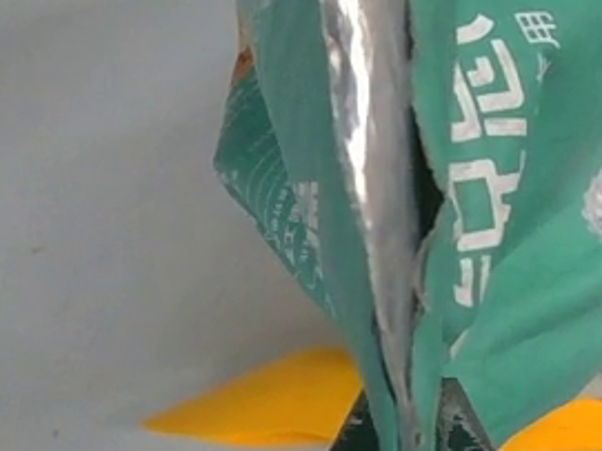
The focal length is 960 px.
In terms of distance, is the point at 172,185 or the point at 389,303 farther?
the point at 172,185

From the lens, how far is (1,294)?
58.4cm

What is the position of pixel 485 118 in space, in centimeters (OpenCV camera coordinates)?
(2.7, -1.5, 13.8)

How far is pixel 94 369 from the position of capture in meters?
0.540

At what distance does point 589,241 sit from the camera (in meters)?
0.174

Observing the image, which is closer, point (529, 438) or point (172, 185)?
point (529, 438)

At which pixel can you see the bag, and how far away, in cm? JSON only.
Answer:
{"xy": [594, 76], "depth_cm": 16.3}

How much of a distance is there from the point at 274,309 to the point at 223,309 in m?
0.031

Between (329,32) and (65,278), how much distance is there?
469 mm

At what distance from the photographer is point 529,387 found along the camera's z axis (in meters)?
0.172

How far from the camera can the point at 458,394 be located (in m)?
0.130

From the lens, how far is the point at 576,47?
0.154 metres

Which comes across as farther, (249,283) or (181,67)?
(181,67)

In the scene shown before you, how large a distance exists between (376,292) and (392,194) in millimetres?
12

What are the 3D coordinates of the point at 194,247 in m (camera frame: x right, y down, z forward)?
(-0.054, 0.012, 0.517)

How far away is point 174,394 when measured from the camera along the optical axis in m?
0.511

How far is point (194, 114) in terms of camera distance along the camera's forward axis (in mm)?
529
